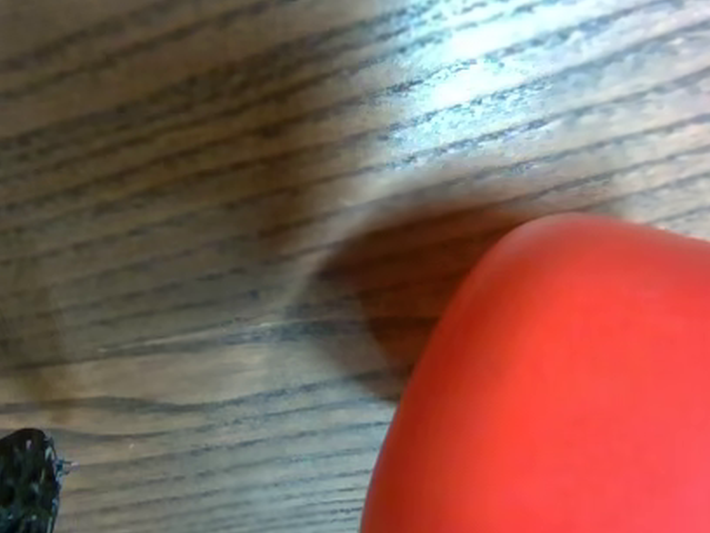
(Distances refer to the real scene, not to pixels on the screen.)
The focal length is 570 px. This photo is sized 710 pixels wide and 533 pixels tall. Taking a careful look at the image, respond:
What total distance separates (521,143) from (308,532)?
0.088m

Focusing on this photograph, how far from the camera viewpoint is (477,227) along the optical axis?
0.313 ft

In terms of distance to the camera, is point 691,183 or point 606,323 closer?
point 606,323

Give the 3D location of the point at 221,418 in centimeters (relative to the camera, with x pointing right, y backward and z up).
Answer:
(-2.5, -10.6, -2.9)

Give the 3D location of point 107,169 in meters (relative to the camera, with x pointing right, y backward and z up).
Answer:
(-0.039, -0.087, 0.015)

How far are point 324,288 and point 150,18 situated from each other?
0.050 metres

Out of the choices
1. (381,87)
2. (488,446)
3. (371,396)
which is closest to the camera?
(488,446)

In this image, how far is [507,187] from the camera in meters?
0.093

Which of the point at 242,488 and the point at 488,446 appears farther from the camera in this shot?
the point at 242,488

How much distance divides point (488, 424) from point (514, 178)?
0.142ft

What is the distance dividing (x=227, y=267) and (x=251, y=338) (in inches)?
0.56

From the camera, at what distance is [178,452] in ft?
0.355

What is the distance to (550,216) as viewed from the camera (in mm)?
87

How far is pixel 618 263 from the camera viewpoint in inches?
2.85

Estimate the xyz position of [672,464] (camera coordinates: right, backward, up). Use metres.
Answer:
(0.034, -0.062, -0.021)

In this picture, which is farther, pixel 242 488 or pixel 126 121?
pixel 242 488

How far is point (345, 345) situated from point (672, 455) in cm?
5.4

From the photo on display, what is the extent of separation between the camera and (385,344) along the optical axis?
103mm

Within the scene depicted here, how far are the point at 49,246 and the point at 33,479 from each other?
0.037 meters

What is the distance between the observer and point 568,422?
6.4 cm

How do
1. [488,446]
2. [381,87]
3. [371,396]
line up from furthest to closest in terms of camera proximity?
[371,396] → [381,87] → [488,446]

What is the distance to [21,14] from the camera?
0.078 meters

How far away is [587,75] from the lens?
0.088 meters
